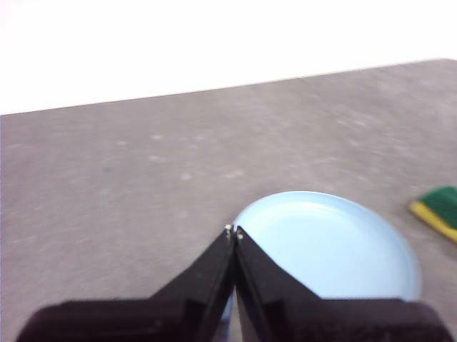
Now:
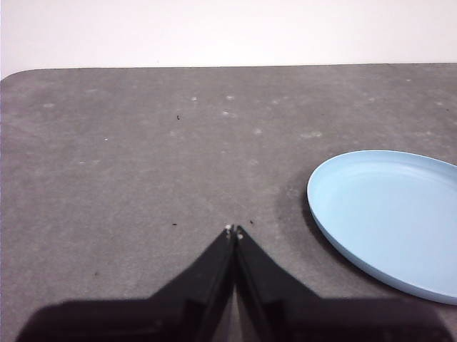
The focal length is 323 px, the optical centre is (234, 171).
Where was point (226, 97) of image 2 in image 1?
[153, 137]
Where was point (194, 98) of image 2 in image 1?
[122, 142]
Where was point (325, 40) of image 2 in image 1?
[241, 64]
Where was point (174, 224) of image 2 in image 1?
hidden
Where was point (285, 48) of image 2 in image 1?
[205, 74]
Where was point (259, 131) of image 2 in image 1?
[186, 176]
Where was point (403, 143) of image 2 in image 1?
[310, 172]
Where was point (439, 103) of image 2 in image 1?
[341, 122]
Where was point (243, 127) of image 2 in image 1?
[172, 174]
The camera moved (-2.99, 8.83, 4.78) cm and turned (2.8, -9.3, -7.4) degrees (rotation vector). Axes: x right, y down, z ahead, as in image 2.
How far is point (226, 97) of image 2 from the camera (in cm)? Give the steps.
Same point in image 1: (153, 137)
Lens distortion: small
Corrected for the turn = (153, 137) rotated by (-2.8, 9.3, 7.4) degrees = (211, 147)
Parallax in y = 147 − 97 = 50 px
Pixels from centre = 147 − 171 = -24 px
Depth = (focal length × move down − pixels from centre × move ahead) / parallax = (323 × 8.83 − (-24) × 4.78) / 50 = (2852.09 − (-114.72)) / 50 = 2966.81 / 50 = 59.3 cm
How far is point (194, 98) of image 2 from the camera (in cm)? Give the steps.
Same point in image 1: (122, 142)
Lens distortion: small
Corrected for the turn = (122, 142) rotated by (-2.8, 9.3, 7.4) degrees = (182, 148)
Parallax in y = 148 − 98 = 50 px
Pixels from centre = 148 − 171 = -23 px
Depth = (focal length × move down − pixels from centre × move ahead) / parallax = (323 × 8.83 − (-23) × 4.78) / 50 = (2852.09 − (-109.94)) / 50 = 2962.03 / 50 = 59.2 cm
